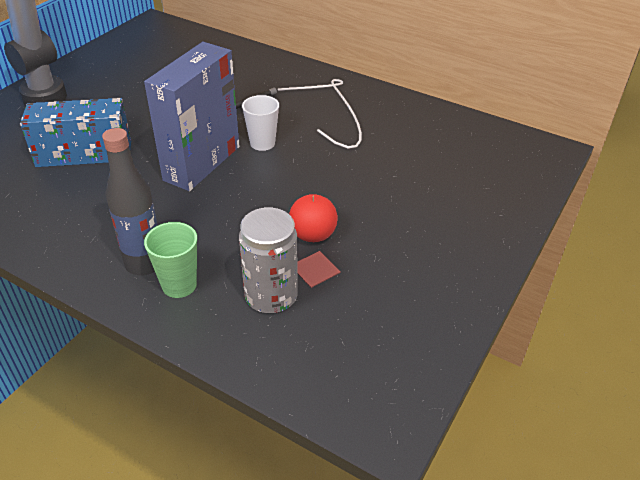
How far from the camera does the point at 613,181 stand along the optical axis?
2.415m

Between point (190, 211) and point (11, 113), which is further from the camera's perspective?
point (11, 113)

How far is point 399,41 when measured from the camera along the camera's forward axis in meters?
1.414

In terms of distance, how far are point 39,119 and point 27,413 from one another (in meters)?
0.896

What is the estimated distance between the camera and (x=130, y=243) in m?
0.950

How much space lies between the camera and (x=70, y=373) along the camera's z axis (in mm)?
1780

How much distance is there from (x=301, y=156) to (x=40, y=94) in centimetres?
52.9

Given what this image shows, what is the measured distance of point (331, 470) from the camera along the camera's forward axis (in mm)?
1591

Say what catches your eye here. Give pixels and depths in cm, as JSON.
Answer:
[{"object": "box", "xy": [71, 130], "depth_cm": 114.0}]

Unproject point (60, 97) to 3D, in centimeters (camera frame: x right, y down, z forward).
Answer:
(-51.3, -28.2, 132.1)

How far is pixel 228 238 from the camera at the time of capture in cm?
105.6

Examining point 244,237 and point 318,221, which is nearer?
point 244,237

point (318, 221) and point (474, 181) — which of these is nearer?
point (318, 221)

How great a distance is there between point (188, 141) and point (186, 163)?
0.126 ft

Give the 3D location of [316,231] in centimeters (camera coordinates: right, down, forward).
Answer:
(-0.5, -1.3, 101.1)

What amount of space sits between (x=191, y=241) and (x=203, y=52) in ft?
1.119

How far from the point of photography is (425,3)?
133.2cm

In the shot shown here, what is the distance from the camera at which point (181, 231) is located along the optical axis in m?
0.949
